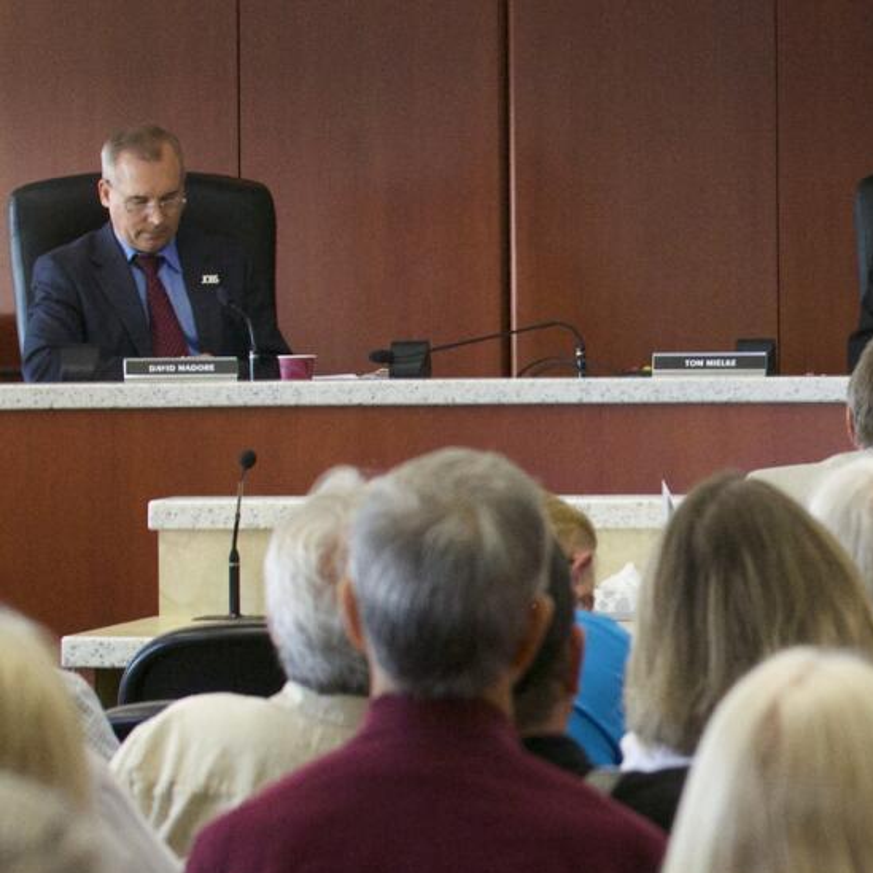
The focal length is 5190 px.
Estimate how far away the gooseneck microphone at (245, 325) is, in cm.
1387.9
